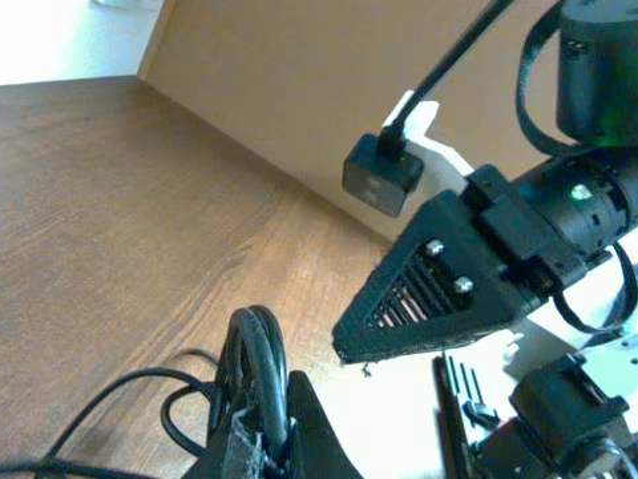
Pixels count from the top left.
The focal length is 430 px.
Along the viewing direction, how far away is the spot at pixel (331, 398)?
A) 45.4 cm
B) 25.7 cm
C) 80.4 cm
A)
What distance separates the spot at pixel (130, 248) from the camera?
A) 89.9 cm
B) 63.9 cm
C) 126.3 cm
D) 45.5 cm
D)
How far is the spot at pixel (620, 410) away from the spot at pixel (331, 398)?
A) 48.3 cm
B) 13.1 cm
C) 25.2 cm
C)
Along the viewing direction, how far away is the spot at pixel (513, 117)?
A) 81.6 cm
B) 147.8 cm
A)
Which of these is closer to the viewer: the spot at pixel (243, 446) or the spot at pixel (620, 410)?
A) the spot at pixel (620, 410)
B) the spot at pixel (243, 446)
B)
